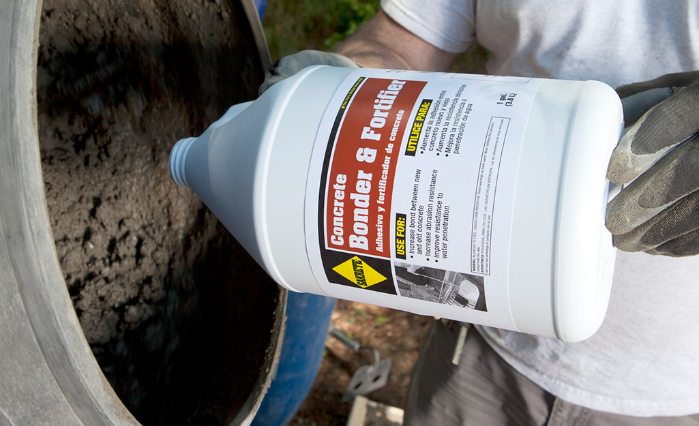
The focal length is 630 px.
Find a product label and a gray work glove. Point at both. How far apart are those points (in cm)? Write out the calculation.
Product label: pixel (419, 192), depth ≈ 39.8 cm
Gray work glove: pixel (301, 63), depth ≈ 52.7 cm
Difference in the image plane ≈ 14.1 cm
Depth difference = 52.7 − 39.8 = 12.9 cm
Total distance = √(difference in the image plane² + depth difference²) = √(14.1² + 12.9²) = 19.1 cm
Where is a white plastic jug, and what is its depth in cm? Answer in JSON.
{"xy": [421, 192], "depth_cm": 39.8}
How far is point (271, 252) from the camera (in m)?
0.453
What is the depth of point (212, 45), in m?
0.579
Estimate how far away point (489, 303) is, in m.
0.414
